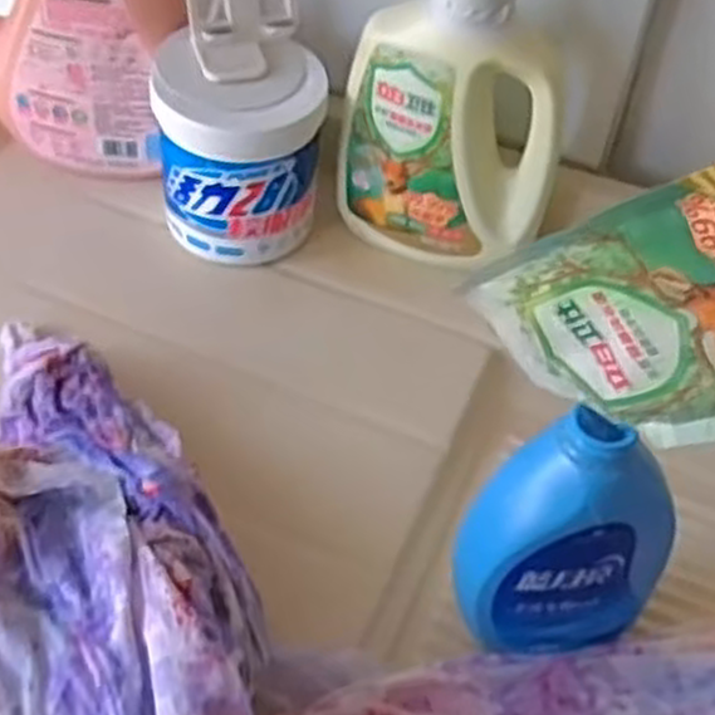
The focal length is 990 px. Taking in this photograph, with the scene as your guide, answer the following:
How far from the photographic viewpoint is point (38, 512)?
1.550 feet

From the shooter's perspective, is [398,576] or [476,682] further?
[398,576]

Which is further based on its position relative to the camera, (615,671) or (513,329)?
(615,671)

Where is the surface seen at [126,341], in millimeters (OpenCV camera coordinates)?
(-153, -11, 660)

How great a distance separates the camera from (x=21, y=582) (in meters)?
0.45

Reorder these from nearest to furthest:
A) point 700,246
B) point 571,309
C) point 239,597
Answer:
point 700,246
point 571,309
point 239,597

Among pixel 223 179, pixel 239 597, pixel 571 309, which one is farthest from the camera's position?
pixel 223 179

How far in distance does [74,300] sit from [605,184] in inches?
15.10

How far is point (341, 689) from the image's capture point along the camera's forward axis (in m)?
0.48

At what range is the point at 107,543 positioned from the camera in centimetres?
44.4

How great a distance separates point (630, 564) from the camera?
1.551 ft

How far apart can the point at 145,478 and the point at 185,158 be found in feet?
0.81

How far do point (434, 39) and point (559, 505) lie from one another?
0.975 feet

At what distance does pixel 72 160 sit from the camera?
2.427 feet

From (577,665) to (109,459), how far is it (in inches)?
10.20

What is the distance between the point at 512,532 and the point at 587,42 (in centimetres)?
35.6

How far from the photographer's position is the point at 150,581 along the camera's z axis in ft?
1.41

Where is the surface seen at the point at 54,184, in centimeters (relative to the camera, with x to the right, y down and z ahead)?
(-22.6, -13.0, 74.0)

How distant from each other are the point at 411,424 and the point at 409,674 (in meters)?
0.18

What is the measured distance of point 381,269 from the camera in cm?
70.2

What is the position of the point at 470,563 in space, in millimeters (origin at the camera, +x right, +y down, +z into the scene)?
(55, 99, 483)

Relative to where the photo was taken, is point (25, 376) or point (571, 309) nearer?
point (571, 309)

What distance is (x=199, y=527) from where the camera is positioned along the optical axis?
0.47 metres
